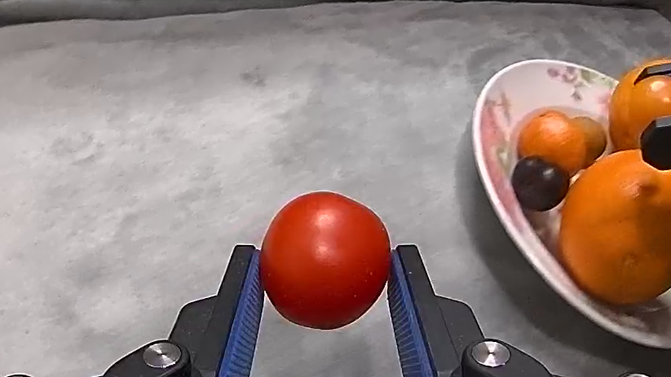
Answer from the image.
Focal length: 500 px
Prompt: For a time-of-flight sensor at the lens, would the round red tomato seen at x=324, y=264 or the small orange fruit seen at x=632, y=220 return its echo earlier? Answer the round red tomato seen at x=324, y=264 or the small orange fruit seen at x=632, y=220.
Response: the round red tomato

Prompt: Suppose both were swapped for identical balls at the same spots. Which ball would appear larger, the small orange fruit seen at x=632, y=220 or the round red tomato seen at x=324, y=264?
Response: the round red tomato

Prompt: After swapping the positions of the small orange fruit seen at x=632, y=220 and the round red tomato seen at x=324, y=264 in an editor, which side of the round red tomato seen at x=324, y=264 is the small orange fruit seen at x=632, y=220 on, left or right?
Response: left

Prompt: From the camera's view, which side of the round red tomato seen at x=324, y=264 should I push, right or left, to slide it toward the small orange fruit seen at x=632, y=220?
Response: left

